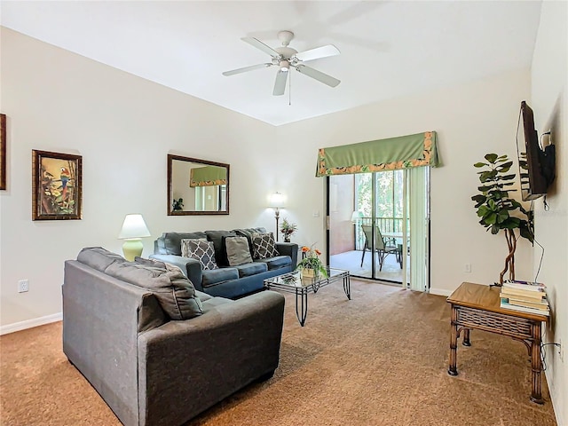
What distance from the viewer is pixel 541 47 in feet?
8.68

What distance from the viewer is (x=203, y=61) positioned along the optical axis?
3574 millimetres

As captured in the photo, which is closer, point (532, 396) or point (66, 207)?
point (532, 396)

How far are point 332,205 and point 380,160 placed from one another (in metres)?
1.27

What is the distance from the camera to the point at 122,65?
3723 mm

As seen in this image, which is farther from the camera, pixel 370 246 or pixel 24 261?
pixel 370 246

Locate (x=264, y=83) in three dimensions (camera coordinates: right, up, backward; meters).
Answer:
(-0.26, 1.77, -4.21)

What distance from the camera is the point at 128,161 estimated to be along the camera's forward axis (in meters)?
3.96

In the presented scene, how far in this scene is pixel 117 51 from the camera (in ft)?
11.0

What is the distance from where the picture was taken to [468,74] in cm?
390

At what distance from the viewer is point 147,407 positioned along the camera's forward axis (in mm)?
1496

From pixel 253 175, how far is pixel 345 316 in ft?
10.7

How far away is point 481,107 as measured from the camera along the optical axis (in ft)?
13.4

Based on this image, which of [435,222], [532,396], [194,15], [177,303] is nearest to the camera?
[177,303]

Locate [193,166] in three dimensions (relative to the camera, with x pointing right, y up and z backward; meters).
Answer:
(-1.40, 0.72, -4.77)

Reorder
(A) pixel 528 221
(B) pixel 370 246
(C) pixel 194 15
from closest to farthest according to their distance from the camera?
(C) pixel 194 15, (A) pixel 528 221, (B) pixel 370 246

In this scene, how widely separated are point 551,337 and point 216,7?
352 cm

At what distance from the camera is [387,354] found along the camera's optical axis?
2592 mm

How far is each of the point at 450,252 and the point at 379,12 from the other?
322cm

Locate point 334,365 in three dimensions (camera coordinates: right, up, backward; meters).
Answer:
(0.39, -1.19, -2.40)

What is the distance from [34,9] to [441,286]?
5558 mm

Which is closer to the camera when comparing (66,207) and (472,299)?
(472,299)

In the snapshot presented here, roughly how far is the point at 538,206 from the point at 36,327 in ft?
16.7
